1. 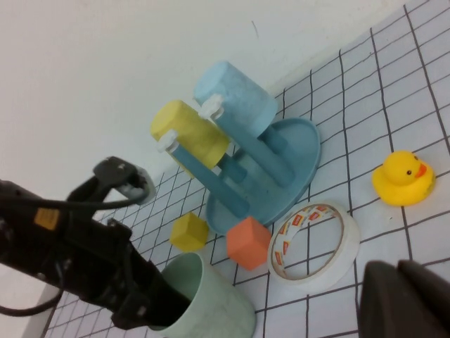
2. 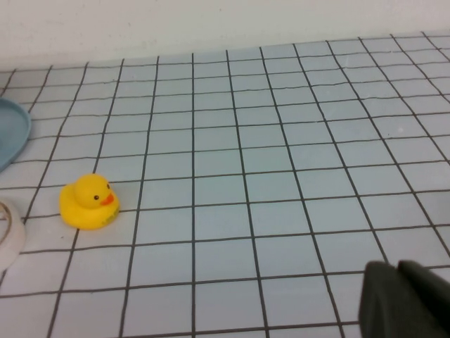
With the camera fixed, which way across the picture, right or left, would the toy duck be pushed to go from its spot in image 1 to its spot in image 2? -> left
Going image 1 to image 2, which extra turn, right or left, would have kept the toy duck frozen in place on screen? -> left
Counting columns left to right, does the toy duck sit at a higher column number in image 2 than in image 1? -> no
